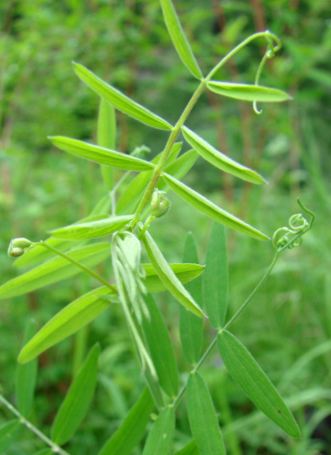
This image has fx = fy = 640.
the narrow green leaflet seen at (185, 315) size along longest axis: 1.8 inches
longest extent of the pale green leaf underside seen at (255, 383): 1.5 inches
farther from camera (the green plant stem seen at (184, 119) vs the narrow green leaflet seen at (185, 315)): the narrow green leaflet
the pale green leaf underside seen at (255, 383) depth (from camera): 7.5 inches
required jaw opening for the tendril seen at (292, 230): 0.3 inches
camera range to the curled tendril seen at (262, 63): 7.3 inches
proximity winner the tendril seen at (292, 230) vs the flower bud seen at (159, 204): the flower bud
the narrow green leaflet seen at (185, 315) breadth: 0.3 inches
